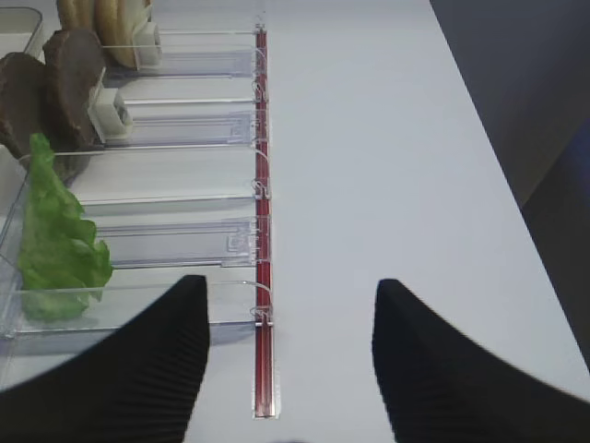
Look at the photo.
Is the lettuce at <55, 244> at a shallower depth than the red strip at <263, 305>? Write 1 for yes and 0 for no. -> 1
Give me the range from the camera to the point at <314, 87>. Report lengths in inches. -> 17.1 in.
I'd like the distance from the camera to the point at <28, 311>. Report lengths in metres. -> 0.289 m.
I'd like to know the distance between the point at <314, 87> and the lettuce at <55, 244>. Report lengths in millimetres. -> 271 mm.
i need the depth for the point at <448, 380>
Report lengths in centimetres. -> 7.1 cm.
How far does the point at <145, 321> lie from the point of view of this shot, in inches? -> 3.6 in.
